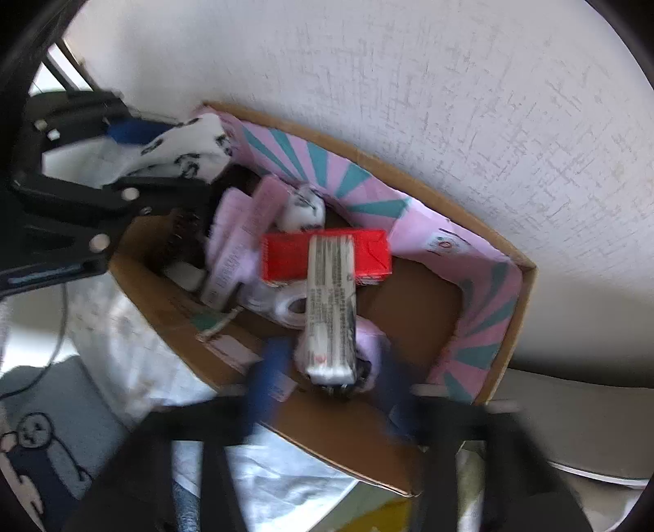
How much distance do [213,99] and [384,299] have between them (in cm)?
24.9

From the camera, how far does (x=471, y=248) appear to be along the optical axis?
152 mm

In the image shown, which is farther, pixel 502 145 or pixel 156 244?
pixel 156 244

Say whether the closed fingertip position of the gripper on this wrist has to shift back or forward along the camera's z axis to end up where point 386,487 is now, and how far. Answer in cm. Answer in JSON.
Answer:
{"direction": "back", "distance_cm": 3.1}

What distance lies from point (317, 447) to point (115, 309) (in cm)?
30.3

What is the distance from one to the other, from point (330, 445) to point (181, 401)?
18.9cm

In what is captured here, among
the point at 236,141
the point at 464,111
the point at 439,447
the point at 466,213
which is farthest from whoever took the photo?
the point at 236,141

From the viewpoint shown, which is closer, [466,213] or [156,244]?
[466,213]

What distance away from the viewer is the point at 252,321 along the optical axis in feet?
0.702

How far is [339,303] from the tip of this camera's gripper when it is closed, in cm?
2.3

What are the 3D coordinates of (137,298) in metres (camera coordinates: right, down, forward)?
(-0.134, 0.016, 0.140)

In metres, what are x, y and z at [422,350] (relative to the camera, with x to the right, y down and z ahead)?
(0.083, 0.066, 0.202)

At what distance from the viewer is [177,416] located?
0.214 ft

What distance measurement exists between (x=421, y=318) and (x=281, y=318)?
0.119 meters

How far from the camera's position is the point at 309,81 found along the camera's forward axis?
12.6cm

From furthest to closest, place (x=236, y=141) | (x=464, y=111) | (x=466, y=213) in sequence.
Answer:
(x=236, y=141) > (x=466, y=213) > (x=464, y=111)

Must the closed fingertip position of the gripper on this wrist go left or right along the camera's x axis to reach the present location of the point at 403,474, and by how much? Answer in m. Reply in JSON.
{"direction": "right", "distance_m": 0.044}

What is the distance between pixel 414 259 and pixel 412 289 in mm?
27

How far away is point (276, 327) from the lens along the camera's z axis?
21.1 cm

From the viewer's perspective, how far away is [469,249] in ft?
0.505

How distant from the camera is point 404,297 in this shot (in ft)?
0.697

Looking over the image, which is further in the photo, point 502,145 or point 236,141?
point 236,141

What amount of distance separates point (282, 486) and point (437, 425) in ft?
0.727

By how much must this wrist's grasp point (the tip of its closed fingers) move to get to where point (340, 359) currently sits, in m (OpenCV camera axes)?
(0.006, 0.006, -0.007)

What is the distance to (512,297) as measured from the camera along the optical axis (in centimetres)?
13.1

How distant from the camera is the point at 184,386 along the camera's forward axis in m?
0.214

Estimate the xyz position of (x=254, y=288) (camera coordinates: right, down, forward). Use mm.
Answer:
(-60, 11, 199)
